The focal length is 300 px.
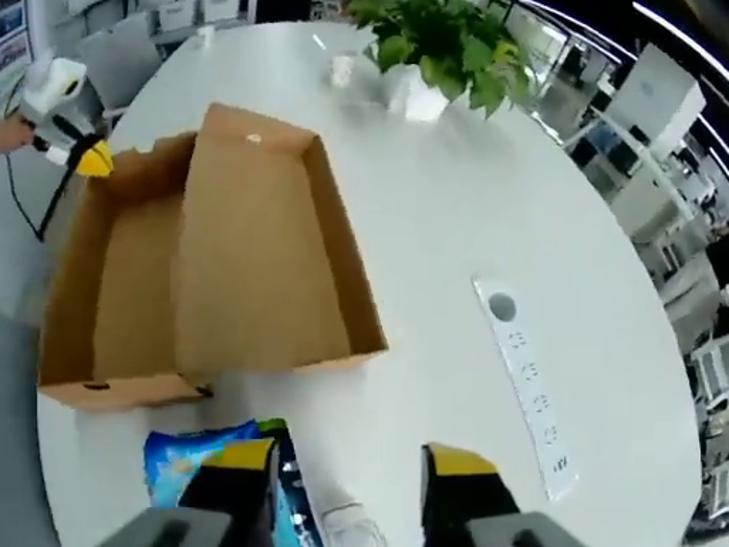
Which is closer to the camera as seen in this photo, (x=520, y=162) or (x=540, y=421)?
(x=540, y=421)

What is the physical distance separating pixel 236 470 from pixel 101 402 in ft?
0.742

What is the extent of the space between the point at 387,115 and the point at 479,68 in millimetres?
219

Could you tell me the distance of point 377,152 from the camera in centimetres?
46.6

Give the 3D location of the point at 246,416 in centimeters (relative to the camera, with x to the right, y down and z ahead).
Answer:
(-10.5, 12.6, 23.0)

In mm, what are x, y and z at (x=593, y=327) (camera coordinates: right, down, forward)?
(359, 72, 363)

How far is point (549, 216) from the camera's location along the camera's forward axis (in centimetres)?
48.2

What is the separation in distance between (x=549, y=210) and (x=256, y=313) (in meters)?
0.540

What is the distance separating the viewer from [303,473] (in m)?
0.212

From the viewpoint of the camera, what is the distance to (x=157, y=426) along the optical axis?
20.2 cm

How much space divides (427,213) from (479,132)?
35.7cm

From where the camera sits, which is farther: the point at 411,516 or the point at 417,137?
the point at 417,137

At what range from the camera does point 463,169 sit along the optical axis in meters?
0.491

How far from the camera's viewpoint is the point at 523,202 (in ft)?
1.580

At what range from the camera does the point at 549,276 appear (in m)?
0.395

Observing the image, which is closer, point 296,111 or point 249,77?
point 296,111

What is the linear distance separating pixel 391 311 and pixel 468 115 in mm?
594

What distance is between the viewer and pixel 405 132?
52.1 cm

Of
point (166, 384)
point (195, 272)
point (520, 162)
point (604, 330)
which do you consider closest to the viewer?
point (166, 384)

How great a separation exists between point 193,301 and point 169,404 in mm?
120

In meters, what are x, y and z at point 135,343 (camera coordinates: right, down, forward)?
(-0.235, 0.065, 0.236)

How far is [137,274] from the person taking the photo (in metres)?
0.276

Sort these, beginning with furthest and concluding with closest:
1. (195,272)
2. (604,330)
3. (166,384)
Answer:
(604,330), (195,272), (166,384)
